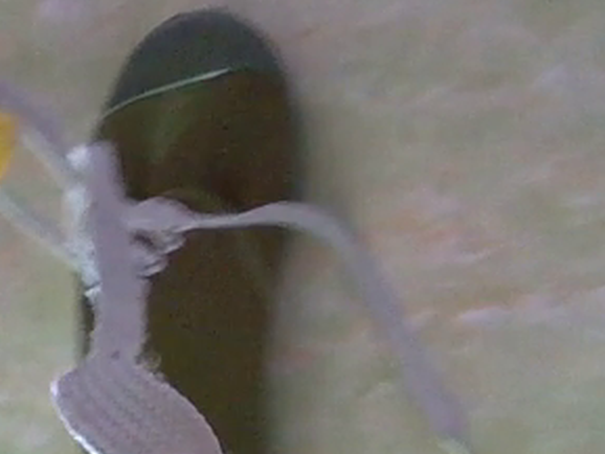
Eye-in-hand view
Input: Can you tell how far point (269, 379) is from the camera? Answer in a sentence.
Output: The depth of point (269, 379) is 349 mm.
Input: how far away is point (407, 162) from the camera in this shot
Answer in a sentence.
Output: By my estimate, point (407, 162) is 355 mm from the camera.
Input: For this image, determine the depth of point (80, 101). Answer in a sentence.
Output: Point (80, 101) lies at roughly 415 mm from the camera.
Input: What depth does the camera see point (570, 36) at? Answer in a sentence.
Output: The depth of point (570, 36) is 348 mm.
Input: Check: point (17, 446) nearer than 690 mm to camera? Answer yes or no.
Output: yes
Input: Quick one: depth of point (415, 421)? Answer in a sentence.
Output: Along the camera's viewing axis, point (415, 421) is 328 mm out.
